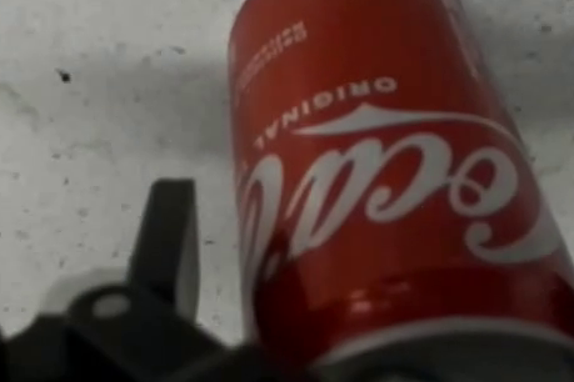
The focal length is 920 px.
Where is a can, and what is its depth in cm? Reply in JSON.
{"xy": [414, 292], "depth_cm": 13.4}
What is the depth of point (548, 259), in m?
0.144
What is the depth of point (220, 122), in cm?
22.7
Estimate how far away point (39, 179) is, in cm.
23.6
